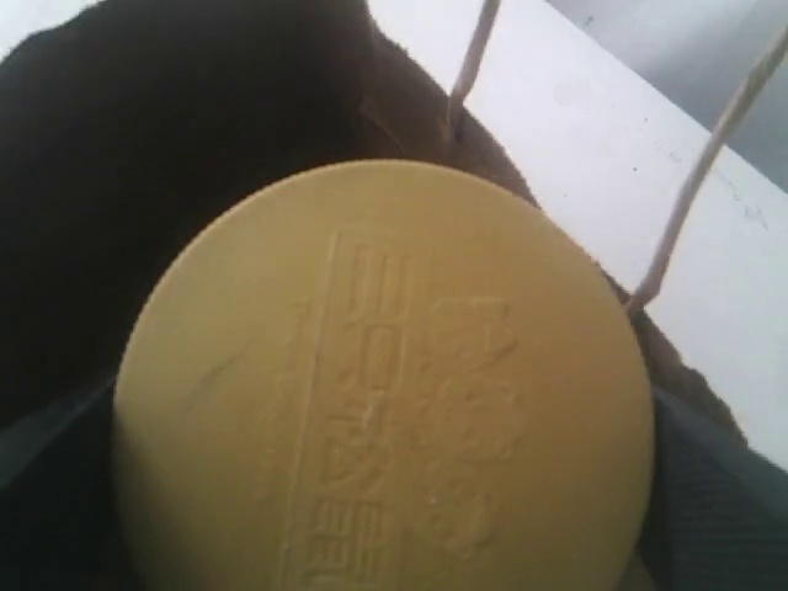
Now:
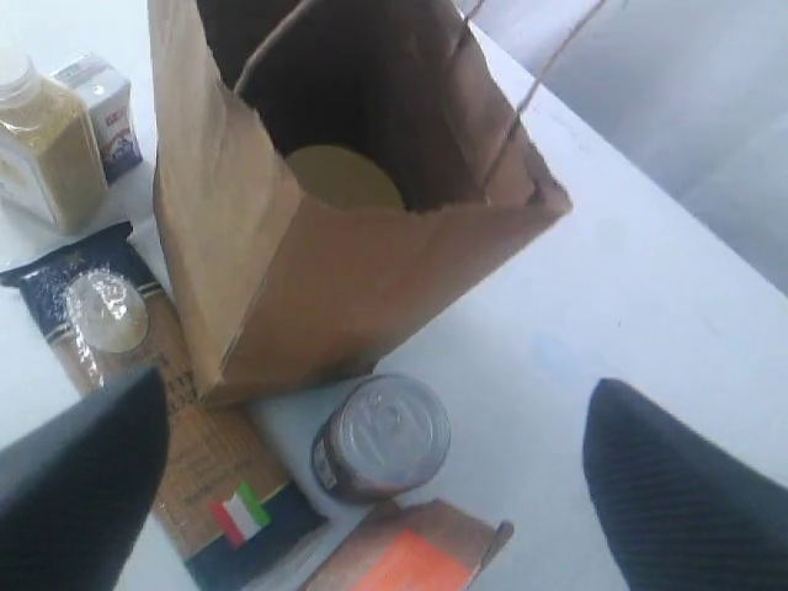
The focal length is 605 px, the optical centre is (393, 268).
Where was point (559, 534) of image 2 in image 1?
out of view
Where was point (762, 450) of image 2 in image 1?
out of view
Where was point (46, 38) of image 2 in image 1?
out of view
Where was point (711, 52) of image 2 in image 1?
out of view
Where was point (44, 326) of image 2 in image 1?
out of view
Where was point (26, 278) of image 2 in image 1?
out of view
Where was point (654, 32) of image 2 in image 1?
out of view
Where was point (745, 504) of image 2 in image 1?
on the gripper
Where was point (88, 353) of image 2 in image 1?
out of view
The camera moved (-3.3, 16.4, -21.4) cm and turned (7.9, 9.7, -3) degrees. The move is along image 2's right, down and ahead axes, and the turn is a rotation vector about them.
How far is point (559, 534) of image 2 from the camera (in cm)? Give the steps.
Match in image 1: out of view, so can't triangulate
Estimated depth ≈ 49.3 cm
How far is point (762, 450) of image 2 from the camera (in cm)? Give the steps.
Match in image 1: out of view, so can't triangulate
Estimated depth ≈ 57.0 cm
